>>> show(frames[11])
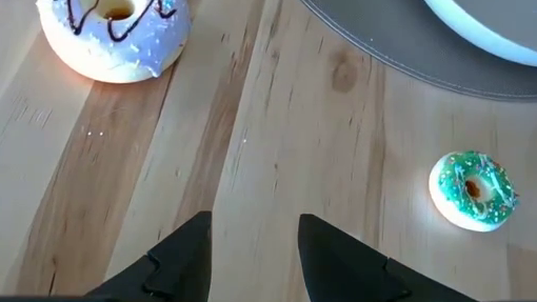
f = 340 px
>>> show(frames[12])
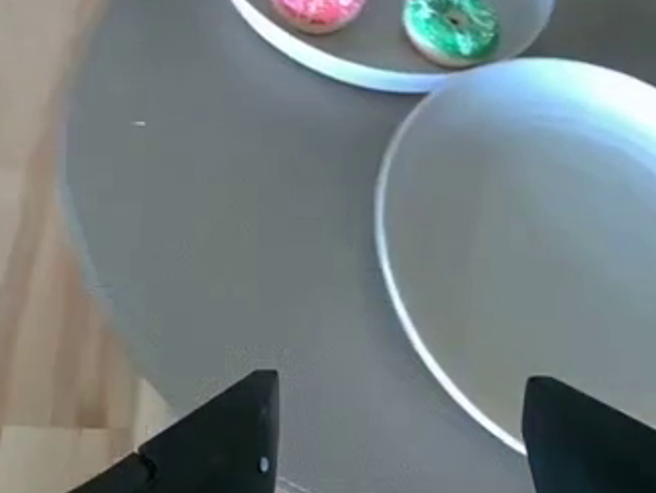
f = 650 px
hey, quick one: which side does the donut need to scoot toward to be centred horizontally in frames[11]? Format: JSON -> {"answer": "left"}
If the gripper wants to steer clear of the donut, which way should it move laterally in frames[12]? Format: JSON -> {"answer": "left"}
